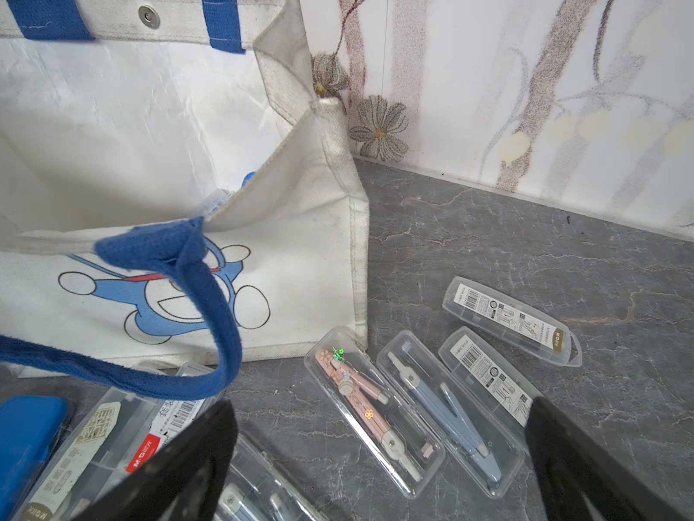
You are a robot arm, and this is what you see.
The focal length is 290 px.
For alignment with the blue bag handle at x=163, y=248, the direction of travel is left.
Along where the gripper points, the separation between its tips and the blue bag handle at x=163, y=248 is 39 mm.
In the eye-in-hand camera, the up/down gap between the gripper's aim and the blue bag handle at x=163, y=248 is 39 mm up.
